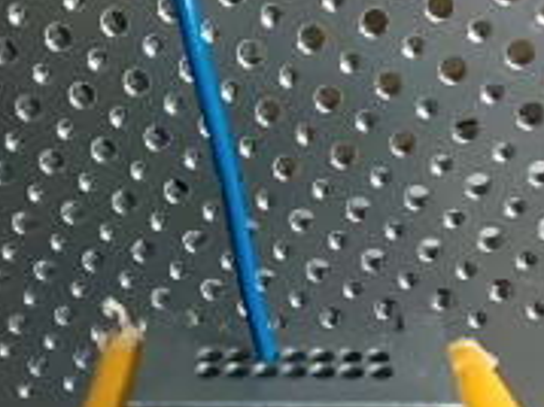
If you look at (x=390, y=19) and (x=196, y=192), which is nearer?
(x=390, y=19)

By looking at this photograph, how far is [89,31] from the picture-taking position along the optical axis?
0.289 metres

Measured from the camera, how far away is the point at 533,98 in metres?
0.273

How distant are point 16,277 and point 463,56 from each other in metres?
0.176

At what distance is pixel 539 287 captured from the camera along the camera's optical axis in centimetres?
29.8

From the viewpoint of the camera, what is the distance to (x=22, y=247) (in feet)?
1.074

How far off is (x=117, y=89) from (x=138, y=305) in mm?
81

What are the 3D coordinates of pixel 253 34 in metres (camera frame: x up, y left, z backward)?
(0.051, 0.006, -0.280)

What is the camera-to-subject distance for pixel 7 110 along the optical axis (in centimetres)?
30.6

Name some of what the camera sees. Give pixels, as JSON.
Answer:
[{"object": "dark grey rectangular connector", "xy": [296, 372]}]

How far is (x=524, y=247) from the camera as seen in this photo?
0.963 feet

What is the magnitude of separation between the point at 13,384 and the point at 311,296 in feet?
0.414

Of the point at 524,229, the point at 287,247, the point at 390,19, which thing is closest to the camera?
the point at 390,19

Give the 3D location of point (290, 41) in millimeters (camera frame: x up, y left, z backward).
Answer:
(49, -6, -279)

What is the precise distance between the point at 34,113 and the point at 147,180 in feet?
0.142

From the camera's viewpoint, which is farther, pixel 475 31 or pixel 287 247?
pixel 287 247

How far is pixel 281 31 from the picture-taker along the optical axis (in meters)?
0.278

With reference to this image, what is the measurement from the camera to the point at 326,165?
29.4 centimetres
